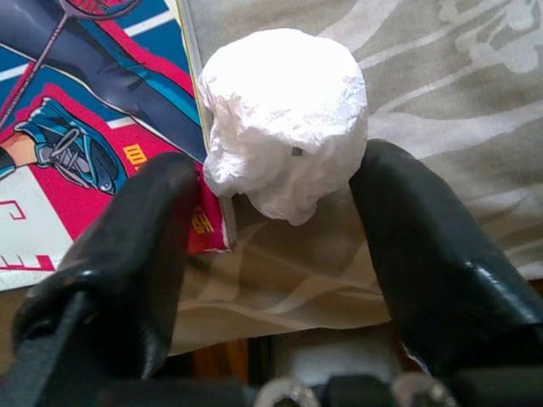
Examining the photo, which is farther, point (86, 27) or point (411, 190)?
point (86, 27)

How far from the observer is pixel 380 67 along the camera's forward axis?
10.0cm

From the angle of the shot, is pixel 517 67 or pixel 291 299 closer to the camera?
pixel 517 67

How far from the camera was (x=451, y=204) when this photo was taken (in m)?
0.07

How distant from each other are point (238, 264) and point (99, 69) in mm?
78

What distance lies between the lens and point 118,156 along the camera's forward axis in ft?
0.35

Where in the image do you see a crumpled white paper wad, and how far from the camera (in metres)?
[285,118], 0.075 metres

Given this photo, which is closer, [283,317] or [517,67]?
[517,67]

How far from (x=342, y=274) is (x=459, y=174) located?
0.05 m

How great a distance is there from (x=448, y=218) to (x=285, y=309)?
0.09 metres

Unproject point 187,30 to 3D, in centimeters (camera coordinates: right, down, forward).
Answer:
(-2.4, -5.1, 9.8)

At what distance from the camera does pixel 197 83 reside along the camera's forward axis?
0.10 metres

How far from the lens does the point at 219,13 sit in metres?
0.10

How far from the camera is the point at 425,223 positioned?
0.204ft

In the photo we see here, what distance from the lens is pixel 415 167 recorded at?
0.08 m

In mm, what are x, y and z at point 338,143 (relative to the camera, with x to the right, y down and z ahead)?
(15, -14, 76)

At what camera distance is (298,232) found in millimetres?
117
